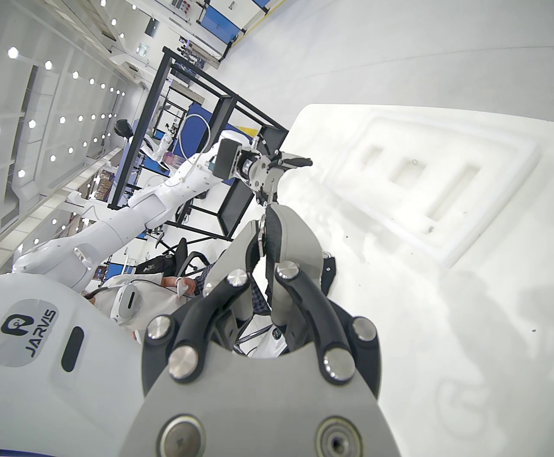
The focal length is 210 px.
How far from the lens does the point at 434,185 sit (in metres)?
0.323

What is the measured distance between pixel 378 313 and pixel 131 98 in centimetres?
738.9

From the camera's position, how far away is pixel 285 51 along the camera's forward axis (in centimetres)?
254.6

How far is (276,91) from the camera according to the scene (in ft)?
7.861

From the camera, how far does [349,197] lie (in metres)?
0.443

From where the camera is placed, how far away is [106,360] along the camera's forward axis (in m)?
0.307

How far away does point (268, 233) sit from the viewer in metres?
0.115

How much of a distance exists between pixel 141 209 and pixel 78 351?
1.192 feet

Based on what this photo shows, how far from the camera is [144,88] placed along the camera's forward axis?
549.4 centimetres

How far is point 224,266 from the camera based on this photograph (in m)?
0.094

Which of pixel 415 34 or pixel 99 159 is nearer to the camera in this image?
pixel 415 34

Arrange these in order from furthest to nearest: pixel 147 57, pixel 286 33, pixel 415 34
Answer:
1. pixel 147 57
2. pixel 286 33
3. pixel 415 34

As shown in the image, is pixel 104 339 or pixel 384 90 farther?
pixel 384 90

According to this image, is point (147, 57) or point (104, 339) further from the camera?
point (147, 57)

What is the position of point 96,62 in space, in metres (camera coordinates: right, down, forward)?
(-4.065, -3.698, 4.530)

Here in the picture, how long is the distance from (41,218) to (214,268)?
21.364ft

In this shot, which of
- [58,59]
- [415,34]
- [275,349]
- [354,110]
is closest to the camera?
[354,110]

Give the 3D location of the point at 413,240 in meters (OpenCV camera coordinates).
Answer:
(0.233, 0.037, 0.320)

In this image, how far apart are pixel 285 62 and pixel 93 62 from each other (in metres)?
4.991

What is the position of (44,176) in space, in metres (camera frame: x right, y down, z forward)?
(-5.108, -0.936, 4.384)

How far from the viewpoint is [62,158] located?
4.782 metres

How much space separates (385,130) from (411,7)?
157.3cm

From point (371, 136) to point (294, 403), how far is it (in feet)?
1.655
